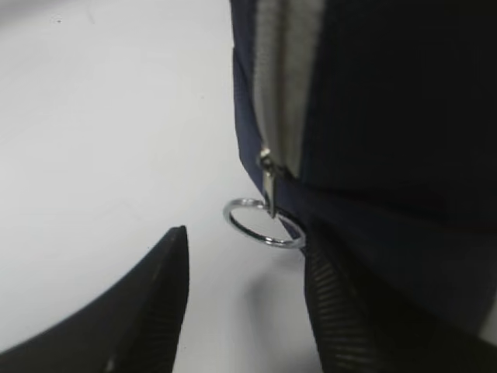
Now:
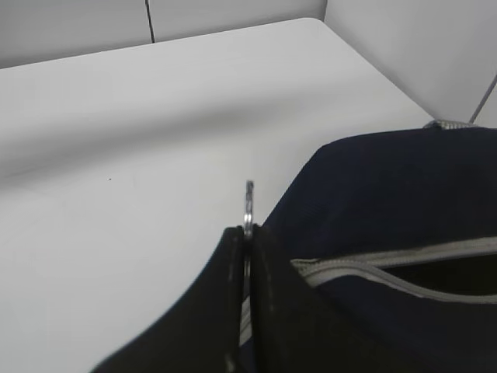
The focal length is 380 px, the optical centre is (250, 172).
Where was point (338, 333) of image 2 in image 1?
on the gripper
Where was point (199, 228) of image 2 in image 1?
[183, 49]
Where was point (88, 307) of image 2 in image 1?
[38, 156]
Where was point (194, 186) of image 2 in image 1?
[169, 10]
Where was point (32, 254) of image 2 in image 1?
out of view
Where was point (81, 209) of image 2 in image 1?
[20, 58]
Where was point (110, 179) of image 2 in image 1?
[56, 22]
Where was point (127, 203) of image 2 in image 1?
[81, 41]
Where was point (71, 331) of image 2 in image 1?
[17, 186]
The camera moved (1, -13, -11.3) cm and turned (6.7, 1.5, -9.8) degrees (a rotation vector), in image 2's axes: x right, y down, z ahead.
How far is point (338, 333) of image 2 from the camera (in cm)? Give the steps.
Same point in image 1: it moves with the camera, so can't triangulate
Estimated depth ≈ 6.6 cm
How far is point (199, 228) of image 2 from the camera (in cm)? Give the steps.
Same point in image 1: (183, 49)
Lens distortion: small
With the camera's turn undone = (183, 49) rotated by (-6.7, -1.5, 9.8) degrees = (193, 86)
Disparity in y = 86 − 228 = -142 px
Pixels from centre = 86 − 172 = -86 px
Depth = (focal length × move down − pixels from centre × move ahead) / disparity = (380 × (-13) − (-86) × (-11.3)) / (-142) = (-4940 − 971.8) / (-142) = -5911.8 / (-142) = 41.6 cm
